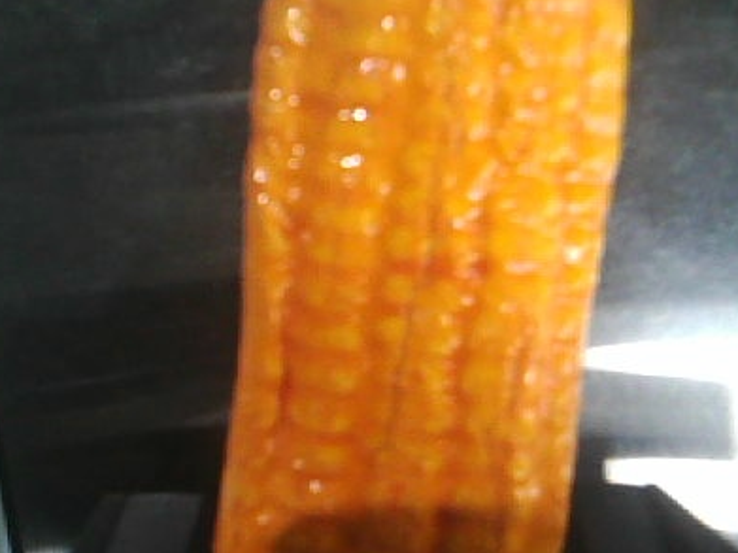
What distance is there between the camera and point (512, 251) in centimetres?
9.1

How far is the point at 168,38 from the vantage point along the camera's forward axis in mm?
126

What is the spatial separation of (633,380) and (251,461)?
6.2 centimetres

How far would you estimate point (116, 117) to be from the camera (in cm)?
12.8

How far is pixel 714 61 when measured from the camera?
0.413 feet

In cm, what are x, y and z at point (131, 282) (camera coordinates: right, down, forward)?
(-3.3, 0.1, 13.0)

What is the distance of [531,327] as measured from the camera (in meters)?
0.092

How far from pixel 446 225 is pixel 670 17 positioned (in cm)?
5.6

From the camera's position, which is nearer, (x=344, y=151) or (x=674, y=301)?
(x=344, y=151)

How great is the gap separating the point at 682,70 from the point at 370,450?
0.229 feet

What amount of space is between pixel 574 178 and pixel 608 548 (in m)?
0.038

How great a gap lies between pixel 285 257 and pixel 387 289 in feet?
0.036

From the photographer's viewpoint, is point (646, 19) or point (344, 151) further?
point (646, 19)

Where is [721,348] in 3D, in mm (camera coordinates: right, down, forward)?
(49, 10, 131)

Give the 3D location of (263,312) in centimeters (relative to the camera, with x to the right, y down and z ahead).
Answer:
(-1.1, 0.4, 9.4)

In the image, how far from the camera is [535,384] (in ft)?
0.303

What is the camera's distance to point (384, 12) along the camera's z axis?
0.296 ft

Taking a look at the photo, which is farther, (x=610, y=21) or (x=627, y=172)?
(x=627, y=172)

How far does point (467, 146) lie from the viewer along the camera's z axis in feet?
0.296

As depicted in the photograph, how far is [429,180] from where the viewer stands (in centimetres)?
9.0
